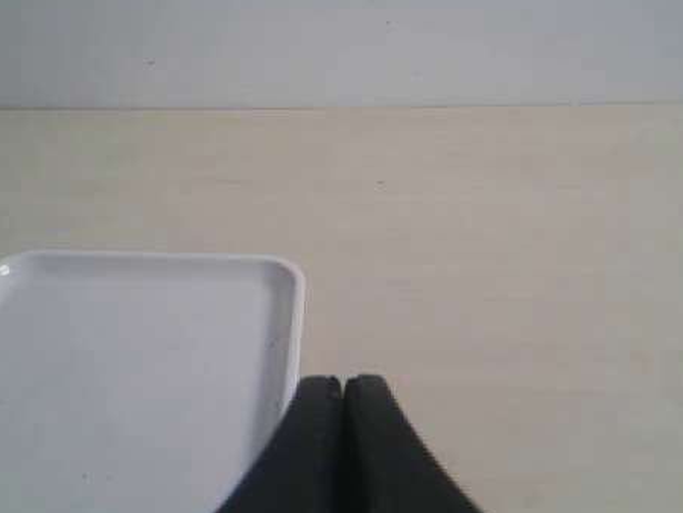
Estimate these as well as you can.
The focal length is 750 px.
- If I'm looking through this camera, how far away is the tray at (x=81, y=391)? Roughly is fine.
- 0.38 metres.
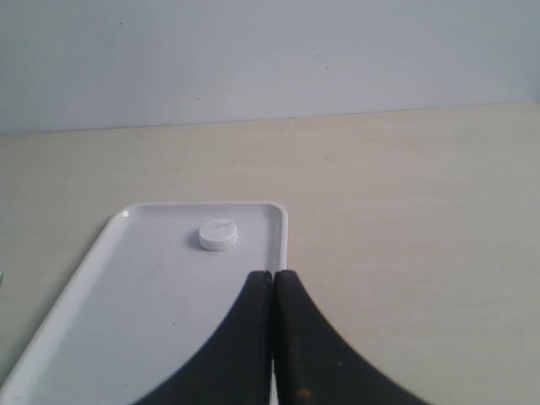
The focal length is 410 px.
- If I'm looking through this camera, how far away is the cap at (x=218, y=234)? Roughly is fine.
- 0.42 metres.
